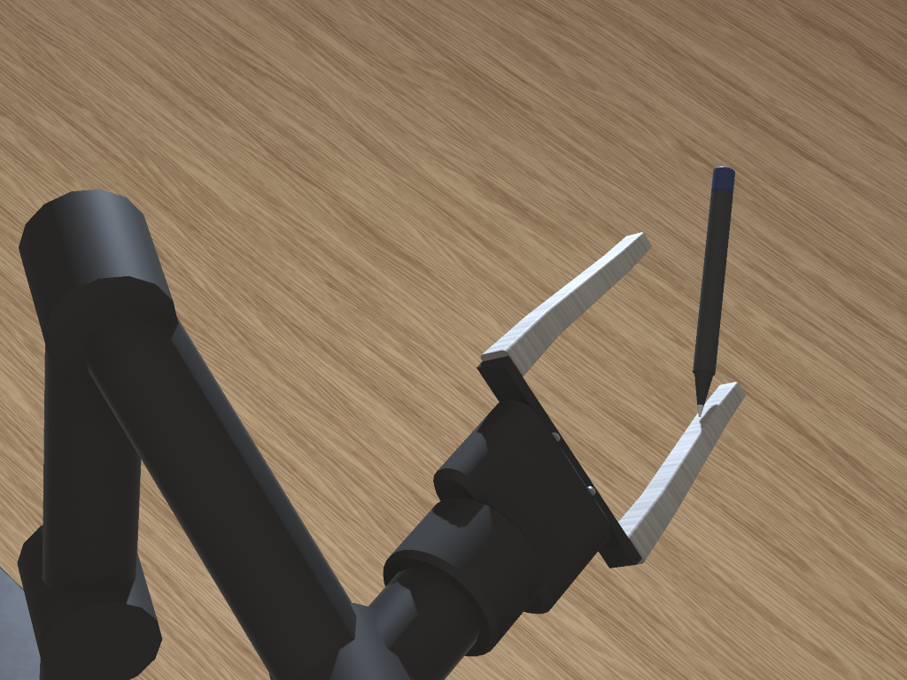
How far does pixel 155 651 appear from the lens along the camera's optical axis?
1437mm

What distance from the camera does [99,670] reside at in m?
1.434

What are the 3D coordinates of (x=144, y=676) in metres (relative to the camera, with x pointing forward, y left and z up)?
(2.866, 0.321, -0.351)

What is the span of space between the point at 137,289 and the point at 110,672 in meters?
0.253

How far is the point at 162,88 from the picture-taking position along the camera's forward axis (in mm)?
3726

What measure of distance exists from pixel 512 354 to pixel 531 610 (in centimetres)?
12.5

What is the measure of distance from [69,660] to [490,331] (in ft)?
6.543

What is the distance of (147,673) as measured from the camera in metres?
2.871

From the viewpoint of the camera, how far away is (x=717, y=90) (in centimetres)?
389.1

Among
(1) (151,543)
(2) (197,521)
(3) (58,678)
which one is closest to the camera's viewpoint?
(2) (197,521)

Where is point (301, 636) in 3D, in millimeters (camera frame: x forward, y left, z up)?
(1245, 69, -134)

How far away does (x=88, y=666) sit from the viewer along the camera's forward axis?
1.429 meters

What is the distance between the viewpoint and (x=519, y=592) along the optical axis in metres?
1.297

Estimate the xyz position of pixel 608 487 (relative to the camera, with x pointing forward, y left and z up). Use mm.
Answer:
(3192, -180, -171)

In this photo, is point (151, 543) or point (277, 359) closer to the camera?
point (151, 543)

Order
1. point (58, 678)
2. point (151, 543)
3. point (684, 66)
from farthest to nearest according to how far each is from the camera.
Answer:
point (684, 66), point (151, 543), point (58, 678)

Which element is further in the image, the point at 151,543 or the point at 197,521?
the point at 151,543

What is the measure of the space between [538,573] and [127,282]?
0.238 metres

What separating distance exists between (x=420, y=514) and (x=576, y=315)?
5.745ft

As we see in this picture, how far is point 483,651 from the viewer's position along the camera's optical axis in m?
1.302

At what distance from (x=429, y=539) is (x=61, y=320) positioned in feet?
0.655

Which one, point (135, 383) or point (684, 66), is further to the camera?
point (684, 66)

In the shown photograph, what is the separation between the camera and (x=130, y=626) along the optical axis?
1420 millimetres
